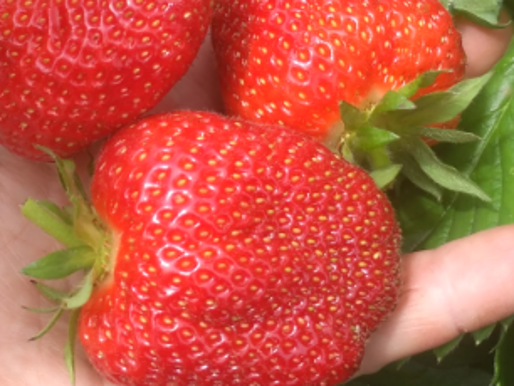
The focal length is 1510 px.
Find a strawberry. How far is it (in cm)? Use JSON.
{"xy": [227, 262], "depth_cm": 23.3}
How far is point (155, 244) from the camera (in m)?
0.234
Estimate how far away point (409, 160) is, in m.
0.263
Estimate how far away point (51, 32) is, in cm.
24.8
